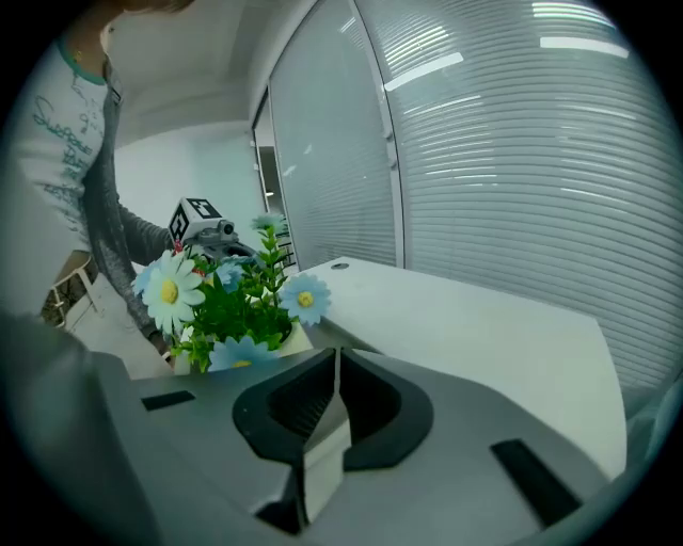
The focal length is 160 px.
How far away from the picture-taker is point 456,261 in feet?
1.432

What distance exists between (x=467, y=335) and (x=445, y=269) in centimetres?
32.5

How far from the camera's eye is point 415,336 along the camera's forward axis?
22.3 centimetres

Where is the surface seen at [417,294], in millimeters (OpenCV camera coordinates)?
(164, 53, 331)

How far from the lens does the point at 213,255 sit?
202mm

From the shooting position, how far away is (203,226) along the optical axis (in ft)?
0.667

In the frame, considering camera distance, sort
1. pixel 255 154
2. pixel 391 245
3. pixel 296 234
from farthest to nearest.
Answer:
pixel 255 154
pixel 296 234
pixel 391 245

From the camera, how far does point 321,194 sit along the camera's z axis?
85.6 cm

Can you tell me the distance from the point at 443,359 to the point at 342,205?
0.738 meters

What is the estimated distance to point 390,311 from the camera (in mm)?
293

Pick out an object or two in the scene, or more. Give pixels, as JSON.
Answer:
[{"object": "flowers", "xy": [231, 294]}]

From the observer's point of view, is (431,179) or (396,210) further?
(396,210)

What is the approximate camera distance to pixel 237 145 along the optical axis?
5.290ft

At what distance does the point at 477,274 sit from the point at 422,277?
0.596 feet

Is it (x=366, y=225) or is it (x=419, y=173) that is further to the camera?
(x=366, y=225)

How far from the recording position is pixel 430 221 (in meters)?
0.464

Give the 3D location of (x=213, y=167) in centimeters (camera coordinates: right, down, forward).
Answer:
(-163.7, -131.6, 153.4)

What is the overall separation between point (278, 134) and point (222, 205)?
4.071 ft
